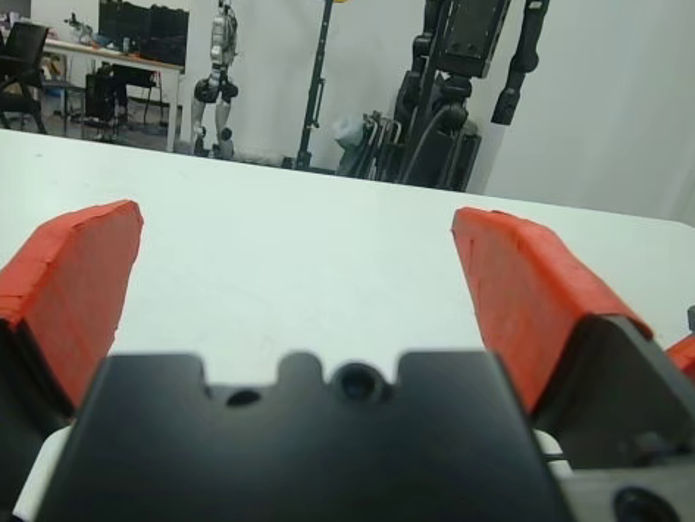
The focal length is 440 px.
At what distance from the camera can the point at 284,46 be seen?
8.826ft

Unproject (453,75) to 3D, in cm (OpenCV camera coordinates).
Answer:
(37.8, -66.8, 163.8)

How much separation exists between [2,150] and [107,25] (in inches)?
122.48

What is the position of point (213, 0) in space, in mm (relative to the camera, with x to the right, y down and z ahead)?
(-784, -1530, 2514)

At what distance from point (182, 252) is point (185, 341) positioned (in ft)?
0.384

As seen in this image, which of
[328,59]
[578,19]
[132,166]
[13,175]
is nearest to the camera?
[13,175]

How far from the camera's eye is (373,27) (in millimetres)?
2662

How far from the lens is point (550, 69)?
219.8cm

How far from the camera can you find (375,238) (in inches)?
18.32

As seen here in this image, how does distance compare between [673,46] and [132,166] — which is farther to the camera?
[673,46]

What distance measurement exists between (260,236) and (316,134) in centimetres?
260.6

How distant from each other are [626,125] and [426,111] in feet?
4.074

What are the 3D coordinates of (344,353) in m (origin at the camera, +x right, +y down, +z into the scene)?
(-0.002, 0.054, 0.260)

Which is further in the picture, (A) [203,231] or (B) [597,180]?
(B) [597,180]

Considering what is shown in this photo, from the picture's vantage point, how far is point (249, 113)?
285.0 cm

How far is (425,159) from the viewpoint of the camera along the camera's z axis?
171.4 centimetres

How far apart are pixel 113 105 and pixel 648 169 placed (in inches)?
135.13

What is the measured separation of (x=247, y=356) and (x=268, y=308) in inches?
2.21

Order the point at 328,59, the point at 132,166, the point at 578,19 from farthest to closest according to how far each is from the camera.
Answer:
the point at 328,59, the point at 578,19, the point at 132,166

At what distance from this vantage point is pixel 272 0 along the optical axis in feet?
8.424

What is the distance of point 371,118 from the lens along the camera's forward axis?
2632mm

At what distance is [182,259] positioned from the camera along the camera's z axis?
1.042ft
